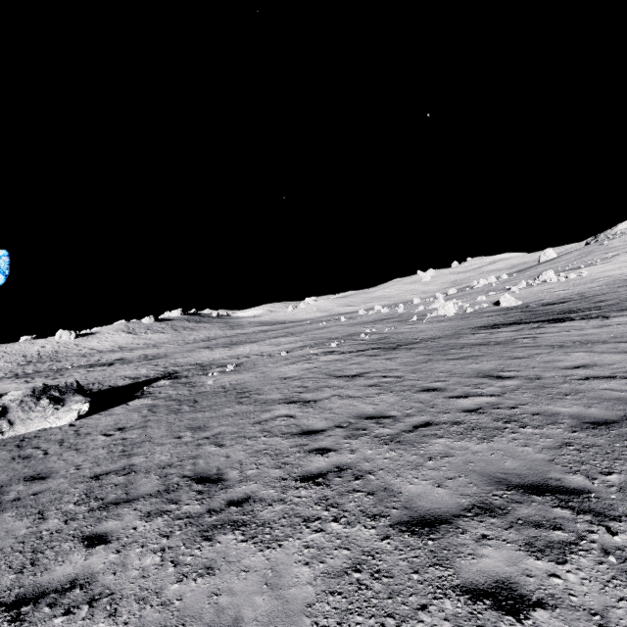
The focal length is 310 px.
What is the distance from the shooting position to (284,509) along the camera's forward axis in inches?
193

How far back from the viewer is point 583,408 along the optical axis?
640 centimetres

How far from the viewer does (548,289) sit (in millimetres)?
34781

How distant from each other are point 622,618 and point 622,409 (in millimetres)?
4931

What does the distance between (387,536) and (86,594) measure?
3.89m

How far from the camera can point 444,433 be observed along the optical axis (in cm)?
642

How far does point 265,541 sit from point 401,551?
181 centimetres

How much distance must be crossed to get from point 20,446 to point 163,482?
9.92 meters

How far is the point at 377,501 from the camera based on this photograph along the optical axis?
15.3ft

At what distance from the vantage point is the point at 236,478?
6.23m

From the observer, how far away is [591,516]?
367 centimetres

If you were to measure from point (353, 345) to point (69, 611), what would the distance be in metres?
19.6

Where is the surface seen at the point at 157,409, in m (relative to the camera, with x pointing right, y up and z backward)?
(-7.16, -4.38, -14.36)

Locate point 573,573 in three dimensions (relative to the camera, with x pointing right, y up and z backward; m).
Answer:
(2.52, -2.52, -3.04)

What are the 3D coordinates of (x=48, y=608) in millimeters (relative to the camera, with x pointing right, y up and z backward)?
(-3269, -3644, -3867)

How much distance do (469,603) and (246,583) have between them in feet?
7.87

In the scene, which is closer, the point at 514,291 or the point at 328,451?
the point at 328,451

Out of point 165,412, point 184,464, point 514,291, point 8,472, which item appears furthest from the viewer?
point 514,291

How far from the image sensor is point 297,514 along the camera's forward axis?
4.72 metres

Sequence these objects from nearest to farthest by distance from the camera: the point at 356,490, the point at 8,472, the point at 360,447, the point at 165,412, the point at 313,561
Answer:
the point at 313,561 < the point at 356,490 < the point at 360,447 < the point at 8,472 < the point at 165,412

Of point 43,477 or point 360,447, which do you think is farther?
point 43,477

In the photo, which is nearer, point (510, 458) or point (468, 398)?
point (510, 458)

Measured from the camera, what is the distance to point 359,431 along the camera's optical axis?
7.35m
